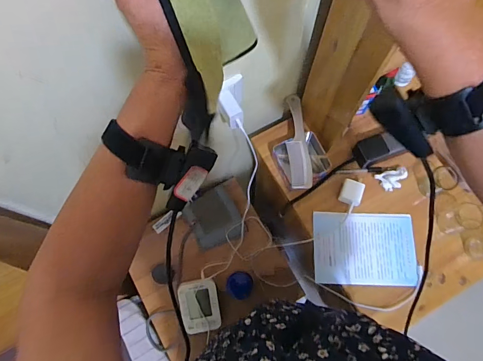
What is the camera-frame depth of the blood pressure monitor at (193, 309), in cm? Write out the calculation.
Edges: (194, 280), (203, 332)
True span across the line of sight ≈ 14.2 cm
Span in the image = sqrt((203 - 194)^2 + (332 - 280)^2) = 53 px
Focal length ≈ 350 px
Depth = focal length * true span / span in the image = 350 * 14.2 / 53 = 93.8 cm
